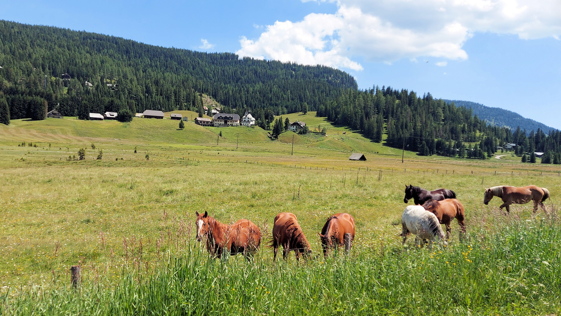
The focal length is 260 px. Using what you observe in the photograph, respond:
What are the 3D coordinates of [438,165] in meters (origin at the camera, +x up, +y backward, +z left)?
(-2.10, -71.00, -43.00)

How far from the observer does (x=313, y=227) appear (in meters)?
13.4

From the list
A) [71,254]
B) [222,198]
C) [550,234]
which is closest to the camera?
[550,234]

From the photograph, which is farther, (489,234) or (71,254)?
(71,254)

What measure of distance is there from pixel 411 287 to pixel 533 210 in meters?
12.1

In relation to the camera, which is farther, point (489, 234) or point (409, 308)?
point (489, 234)

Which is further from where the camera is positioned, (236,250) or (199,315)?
(236,250)

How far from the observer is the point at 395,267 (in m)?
5.54

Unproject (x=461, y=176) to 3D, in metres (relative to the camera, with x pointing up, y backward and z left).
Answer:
(-2.56, -36.62, -25.34)

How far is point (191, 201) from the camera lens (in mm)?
18672

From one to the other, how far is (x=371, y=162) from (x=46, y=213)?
7327 centimetres

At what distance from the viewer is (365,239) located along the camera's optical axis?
34.1ft

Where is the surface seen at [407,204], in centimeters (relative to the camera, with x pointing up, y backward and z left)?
(-330, -1852, -896)

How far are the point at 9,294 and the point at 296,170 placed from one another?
1445 inches

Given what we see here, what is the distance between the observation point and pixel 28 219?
13.9 metres

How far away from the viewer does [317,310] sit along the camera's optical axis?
4.29 m

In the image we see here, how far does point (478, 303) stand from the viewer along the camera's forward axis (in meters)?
4.61

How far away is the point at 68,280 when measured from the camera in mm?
7082

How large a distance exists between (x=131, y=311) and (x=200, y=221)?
2959 millimetres

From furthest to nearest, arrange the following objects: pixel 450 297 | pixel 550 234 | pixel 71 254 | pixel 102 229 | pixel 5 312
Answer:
pixel 102 229 → pixel 71 254 → pixel 550 234 → pixel 450 297 → pixel 5 312

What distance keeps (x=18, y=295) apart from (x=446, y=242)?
9.67 metres

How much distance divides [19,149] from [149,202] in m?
61.8

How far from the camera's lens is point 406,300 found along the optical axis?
4602 millimetres
